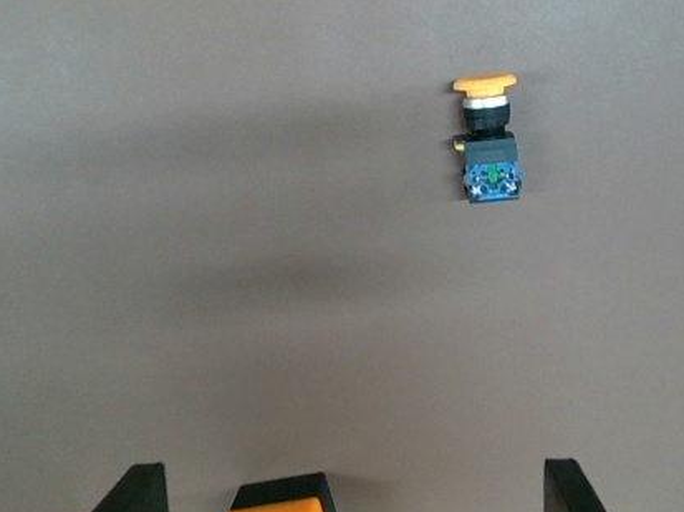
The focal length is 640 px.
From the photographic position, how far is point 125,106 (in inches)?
17.22

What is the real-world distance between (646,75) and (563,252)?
126mm

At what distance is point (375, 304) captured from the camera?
45.7 cm

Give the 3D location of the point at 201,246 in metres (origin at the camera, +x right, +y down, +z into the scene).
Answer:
(-0.098, -0.007, 0.460)

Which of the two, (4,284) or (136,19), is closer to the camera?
(136,19)

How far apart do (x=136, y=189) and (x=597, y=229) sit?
12.45 inches

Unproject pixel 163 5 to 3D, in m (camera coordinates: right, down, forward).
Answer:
(-0.113, -0.160, 0.414)

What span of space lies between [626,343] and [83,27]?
42.6 centimetres

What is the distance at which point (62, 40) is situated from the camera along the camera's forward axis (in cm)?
43.0

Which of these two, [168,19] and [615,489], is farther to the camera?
[615,489]

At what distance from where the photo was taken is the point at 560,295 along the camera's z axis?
17.21 inches

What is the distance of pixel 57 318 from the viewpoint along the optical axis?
0.492 meters

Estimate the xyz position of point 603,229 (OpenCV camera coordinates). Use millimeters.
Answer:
(177, -18, 419)

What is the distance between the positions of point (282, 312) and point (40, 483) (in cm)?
25.5

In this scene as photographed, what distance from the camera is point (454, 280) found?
444 millimetres

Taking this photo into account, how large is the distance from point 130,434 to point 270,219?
8.32 inches

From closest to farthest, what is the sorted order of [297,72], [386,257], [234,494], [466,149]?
[466,149] < [297,72] < [386,257] < [234,494]

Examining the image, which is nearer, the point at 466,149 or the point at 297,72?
the point at 466,149

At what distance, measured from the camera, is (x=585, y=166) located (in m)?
0.409

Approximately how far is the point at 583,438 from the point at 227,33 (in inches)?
14.98

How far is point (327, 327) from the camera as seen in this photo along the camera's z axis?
0.467 metres

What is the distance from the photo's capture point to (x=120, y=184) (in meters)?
0.455

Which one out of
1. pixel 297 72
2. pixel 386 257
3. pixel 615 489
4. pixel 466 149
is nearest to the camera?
pixel 466 149
